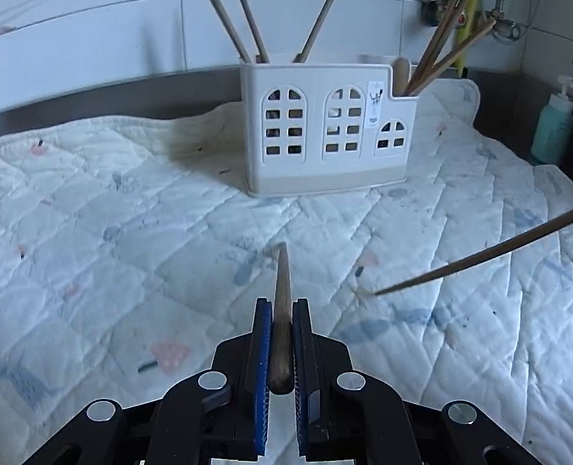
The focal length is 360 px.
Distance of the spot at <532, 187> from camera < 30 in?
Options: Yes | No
Yes
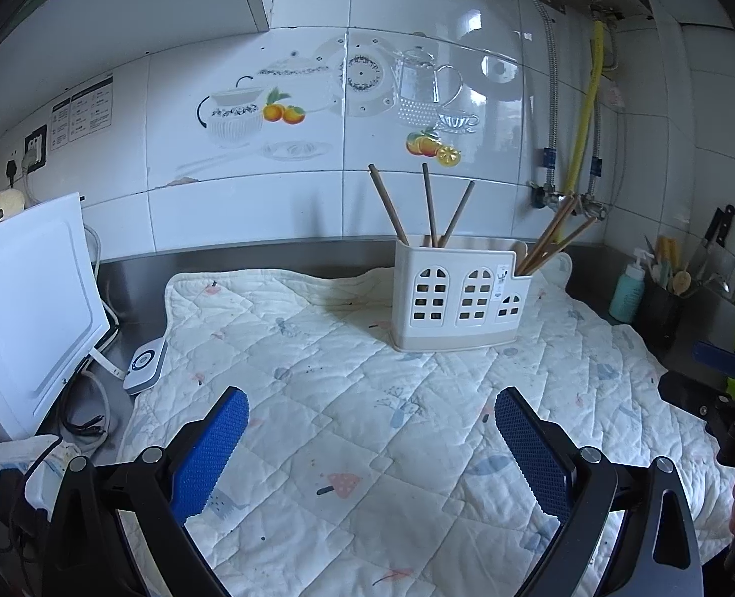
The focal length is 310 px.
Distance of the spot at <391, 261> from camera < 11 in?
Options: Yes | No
No
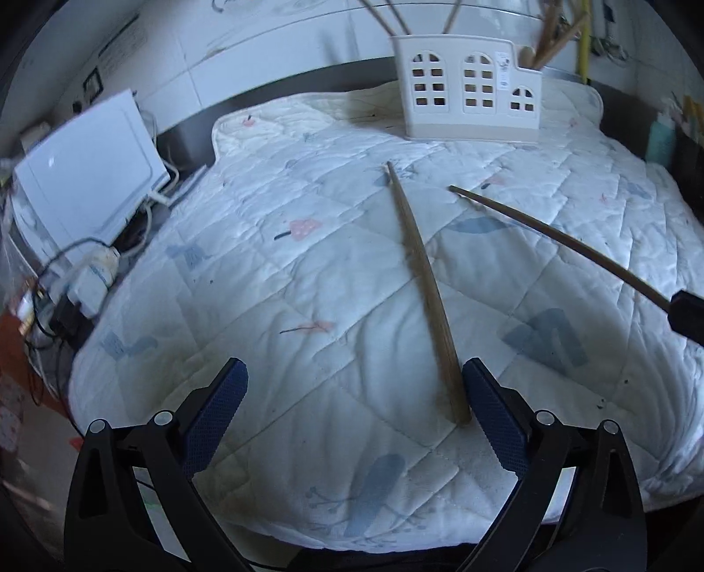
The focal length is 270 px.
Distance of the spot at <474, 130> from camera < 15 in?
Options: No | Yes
Yes
